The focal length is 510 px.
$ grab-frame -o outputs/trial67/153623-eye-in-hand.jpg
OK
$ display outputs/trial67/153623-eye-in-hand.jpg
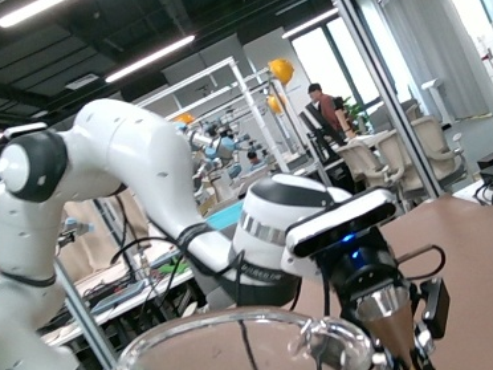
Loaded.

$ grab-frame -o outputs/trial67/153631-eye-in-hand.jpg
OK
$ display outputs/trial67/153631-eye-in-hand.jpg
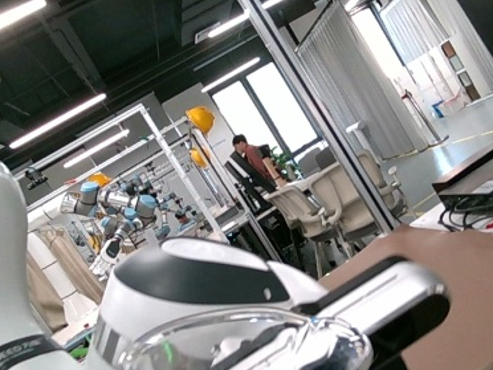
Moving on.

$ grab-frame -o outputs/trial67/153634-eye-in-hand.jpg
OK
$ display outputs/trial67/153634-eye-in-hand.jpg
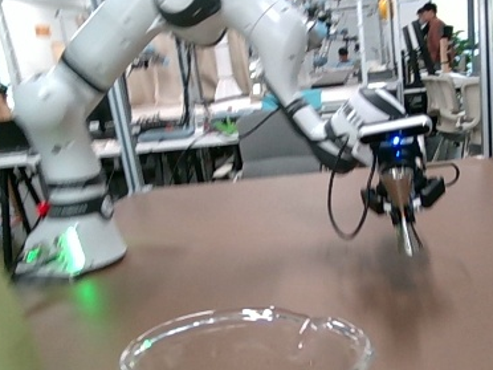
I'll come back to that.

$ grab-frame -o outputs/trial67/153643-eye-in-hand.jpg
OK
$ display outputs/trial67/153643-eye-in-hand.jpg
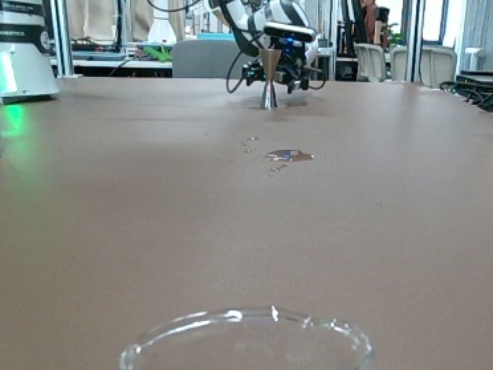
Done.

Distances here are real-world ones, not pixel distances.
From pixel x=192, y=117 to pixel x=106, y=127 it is 169 mm.
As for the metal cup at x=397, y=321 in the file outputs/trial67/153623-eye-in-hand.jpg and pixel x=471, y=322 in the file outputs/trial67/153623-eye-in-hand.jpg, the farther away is pixel x=471, y=322 in the file outputs/trial67/153623-eye-in-hand.jpg.
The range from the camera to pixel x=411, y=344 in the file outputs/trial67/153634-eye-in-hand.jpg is 644 mm.
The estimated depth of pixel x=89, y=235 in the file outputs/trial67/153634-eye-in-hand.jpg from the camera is 1069 mm.
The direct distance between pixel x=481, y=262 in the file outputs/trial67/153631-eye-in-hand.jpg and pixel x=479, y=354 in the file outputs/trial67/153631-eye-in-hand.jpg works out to 269 mm.
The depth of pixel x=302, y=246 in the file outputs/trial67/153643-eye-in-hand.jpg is 366 mm.
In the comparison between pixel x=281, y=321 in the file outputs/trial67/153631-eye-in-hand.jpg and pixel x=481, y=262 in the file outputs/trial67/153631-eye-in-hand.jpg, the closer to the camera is pixel x=281, y=321 in the file outputs/trial67/153631-eye-in-hand.jpg.
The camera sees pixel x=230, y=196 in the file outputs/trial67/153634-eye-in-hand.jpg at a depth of 1523 mm.
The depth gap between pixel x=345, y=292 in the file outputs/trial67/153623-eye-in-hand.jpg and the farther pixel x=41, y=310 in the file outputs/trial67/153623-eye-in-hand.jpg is 464 mm.
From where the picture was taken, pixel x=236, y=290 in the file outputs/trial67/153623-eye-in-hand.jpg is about 647 mm away.
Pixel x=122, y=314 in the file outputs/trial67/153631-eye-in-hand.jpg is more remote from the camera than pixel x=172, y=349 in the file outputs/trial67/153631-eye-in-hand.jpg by 71 mm.
